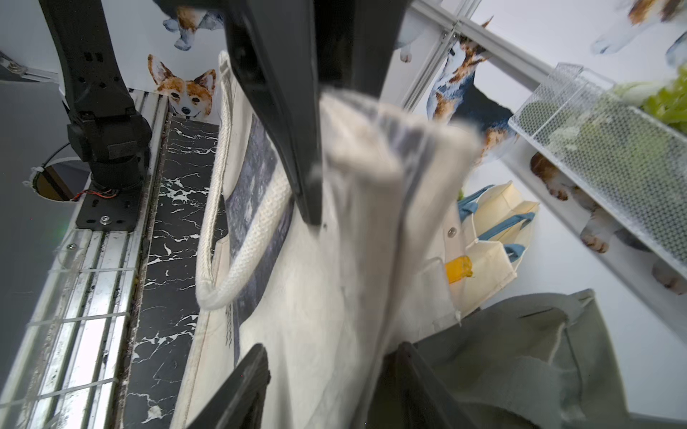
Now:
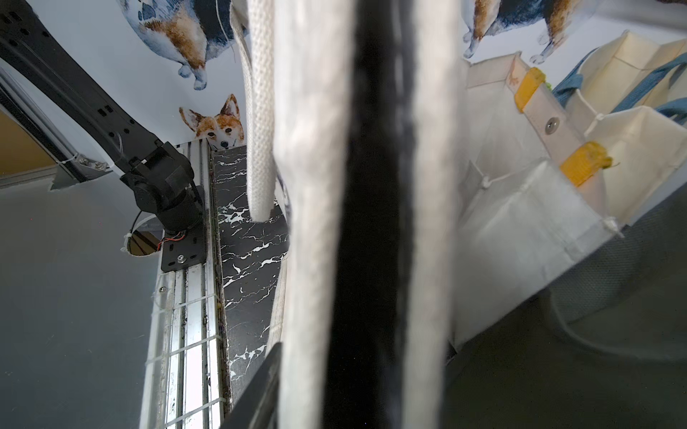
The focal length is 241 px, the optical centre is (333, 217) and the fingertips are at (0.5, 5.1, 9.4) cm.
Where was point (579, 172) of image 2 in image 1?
[455, 273]
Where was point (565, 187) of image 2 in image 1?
[444, 282]
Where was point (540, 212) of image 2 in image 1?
[427, 292]
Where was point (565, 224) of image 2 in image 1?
[437, 306]
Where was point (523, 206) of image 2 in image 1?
[420, 284]
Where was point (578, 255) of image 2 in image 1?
[438, 329]
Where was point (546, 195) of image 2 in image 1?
[433, 282]
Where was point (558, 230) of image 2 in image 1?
[433, 309]
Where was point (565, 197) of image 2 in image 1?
[442, 288]
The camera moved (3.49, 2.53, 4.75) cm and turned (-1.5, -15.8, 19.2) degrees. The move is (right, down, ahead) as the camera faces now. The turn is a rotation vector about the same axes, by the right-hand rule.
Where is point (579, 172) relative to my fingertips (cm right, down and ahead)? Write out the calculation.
Match in image 1: (455, 273)
Lens distortion: small, but non-square pixels can throw off triangulation
Estimated depth ≈ 18.9 cm
Right of the camera ≈ 19.4 cm
Down from the camera ≈ -3.3 cm
Offset = (right, down, depth) - fingertips = (19.4, -3.3, 18.9) - (0.5, 5.1, 9.4) = (18.9, -8.4, 9.5) cm
Would closing now pinch that exact spot? no
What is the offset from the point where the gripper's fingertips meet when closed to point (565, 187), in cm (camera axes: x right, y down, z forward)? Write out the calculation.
Match in image 1: (444, 282)
Lens distortion: small, but non-square pixels can throw off triangulation
Estimated depth ≈ 16.7 cm
Right of the camera = (x - centre x) * depth / focal length = (565 - 333) * 16.7 / 241 = 16.1 cm
Down from the camera = (y - centre y) * depth / focal length = (187 - 217) * 16.7 / 241 = -2.1 cm
Offset = (right, down, depth) - fingertips = (16.1, -2.1, 16.7) - (0.5, 5.1, 9.4) = (15.6, -7.2, 7.3) cm
Would closing now pinch that exact spot? no
